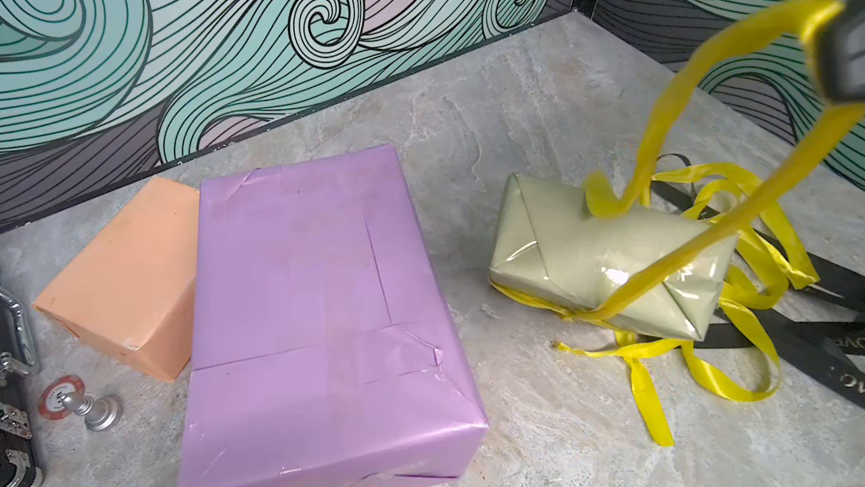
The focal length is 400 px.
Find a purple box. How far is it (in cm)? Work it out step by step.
Location: (336, 414)
Edge pixels: (192, 361), (447, 311)
Size in the image = sqrt((447 - 192)**2 + (361 - 311)**2) = 260 px
Actual size ~ 16.1 cm
Depth = focal length * actual size / size in the image = 400 * 16.1 / 260 = 24.8 cm
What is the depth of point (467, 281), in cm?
42.8
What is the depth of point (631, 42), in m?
0.708
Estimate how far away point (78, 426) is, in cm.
36.6
